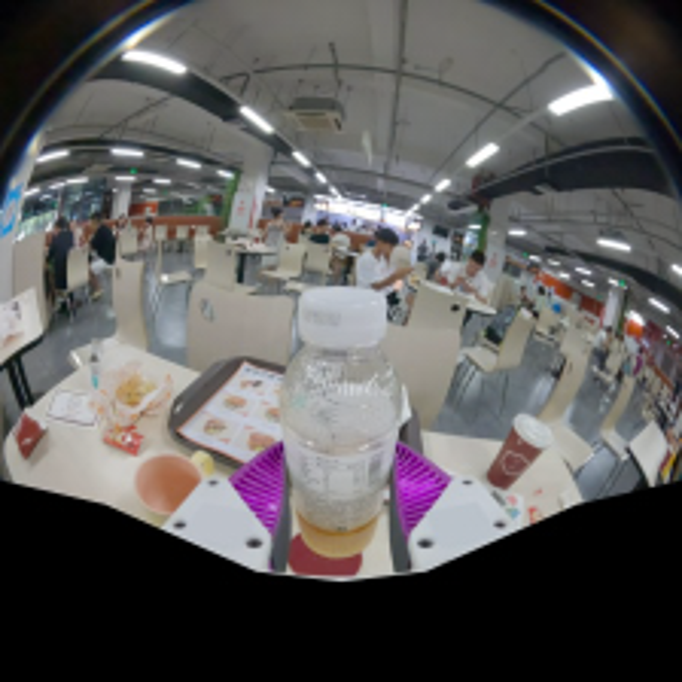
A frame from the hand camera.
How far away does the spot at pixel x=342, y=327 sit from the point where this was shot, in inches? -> Depth: 3.5 inches.
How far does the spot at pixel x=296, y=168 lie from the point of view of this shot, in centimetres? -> Looks like 667.5 centimetres.
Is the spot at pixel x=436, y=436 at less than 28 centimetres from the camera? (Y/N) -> N
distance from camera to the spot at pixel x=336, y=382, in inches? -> About 3.7 inches.
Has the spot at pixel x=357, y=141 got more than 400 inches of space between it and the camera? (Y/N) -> N
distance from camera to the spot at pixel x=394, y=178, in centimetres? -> Roughly 649.3 centimetres.
